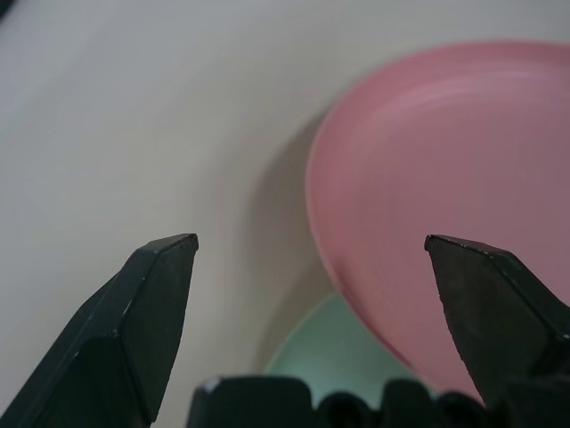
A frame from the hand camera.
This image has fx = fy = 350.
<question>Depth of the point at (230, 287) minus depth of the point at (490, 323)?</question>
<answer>4.0 inches</answer>
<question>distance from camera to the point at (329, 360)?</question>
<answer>5.8 inches</answer>
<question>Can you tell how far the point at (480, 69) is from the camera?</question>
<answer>7.4 inches</answer>
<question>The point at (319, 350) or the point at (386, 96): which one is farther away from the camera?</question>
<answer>The point at (386, 96)</answer>
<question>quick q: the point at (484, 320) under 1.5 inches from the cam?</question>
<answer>No</answer>
